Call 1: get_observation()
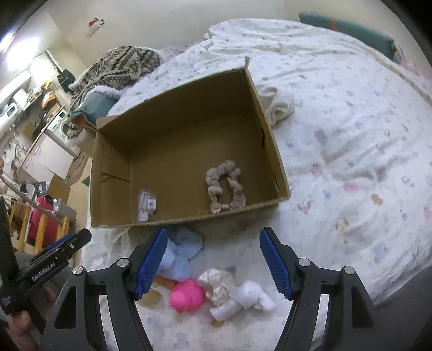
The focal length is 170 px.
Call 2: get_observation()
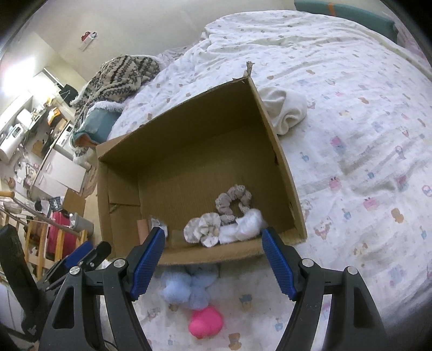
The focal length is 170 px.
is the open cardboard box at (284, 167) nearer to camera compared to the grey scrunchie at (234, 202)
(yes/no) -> Yes.
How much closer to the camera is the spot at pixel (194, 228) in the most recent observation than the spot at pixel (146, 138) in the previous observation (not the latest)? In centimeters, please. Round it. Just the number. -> 8
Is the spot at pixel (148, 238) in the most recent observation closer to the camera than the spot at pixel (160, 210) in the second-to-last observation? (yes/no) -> Yes.
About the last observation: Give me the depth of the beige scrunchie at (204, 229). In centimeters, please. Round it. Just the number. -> 22
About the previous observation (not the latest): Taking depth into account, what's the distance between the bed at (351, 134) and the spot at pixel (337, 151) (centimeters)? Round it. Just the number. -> 5
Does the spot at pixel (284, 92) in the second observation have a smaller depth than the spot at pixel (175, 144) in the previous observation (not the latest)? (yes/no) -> Yes.
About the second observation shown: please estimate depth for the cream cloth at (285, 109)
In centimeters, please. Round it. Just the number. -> 23
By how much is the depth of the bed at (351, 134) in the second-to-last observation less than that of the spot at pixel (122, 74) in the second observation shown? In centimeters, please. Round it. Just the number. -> 41
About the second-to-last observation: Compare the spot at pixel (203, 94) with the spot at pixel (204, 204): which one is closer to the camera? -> spot at pixel (203, 94)
